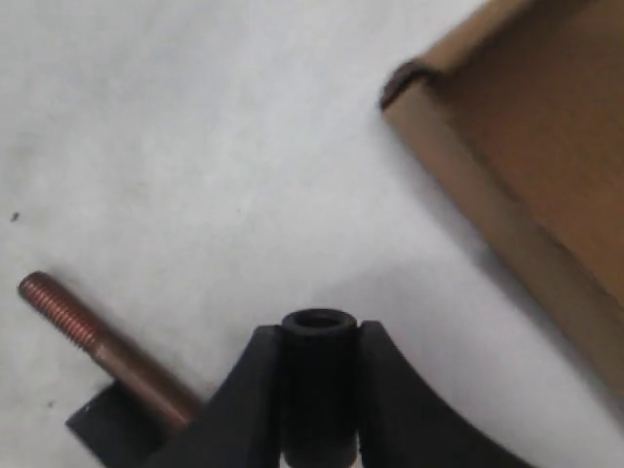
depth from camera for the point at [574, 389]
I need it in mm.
156mm
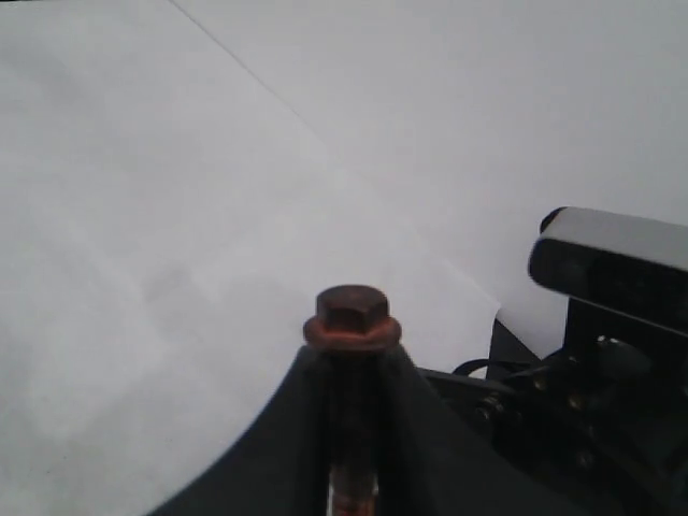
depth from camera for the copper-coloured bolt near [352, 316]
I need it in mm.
104mm
